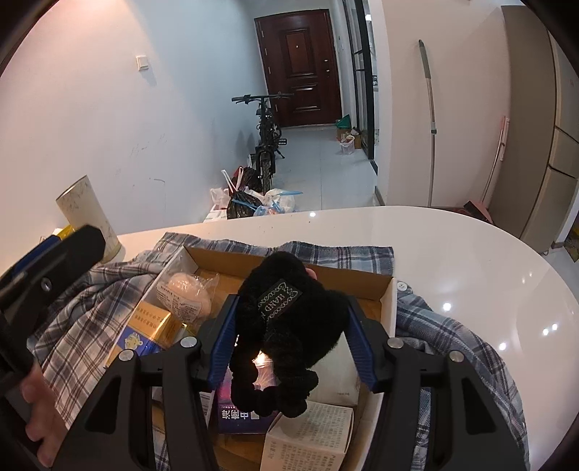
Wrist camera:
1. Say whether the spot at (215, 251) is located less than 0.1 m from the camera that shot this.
No
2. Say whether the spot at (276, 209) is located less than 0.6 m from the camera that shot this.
No
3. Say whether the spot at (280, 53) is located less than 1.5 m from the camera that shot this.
No
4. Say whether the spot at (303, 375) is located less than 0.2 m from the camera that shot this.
Yes
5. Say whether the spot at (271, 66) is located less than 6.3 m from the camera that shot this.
Yes
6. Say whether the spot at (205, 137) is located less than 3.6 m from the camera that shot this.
Yes
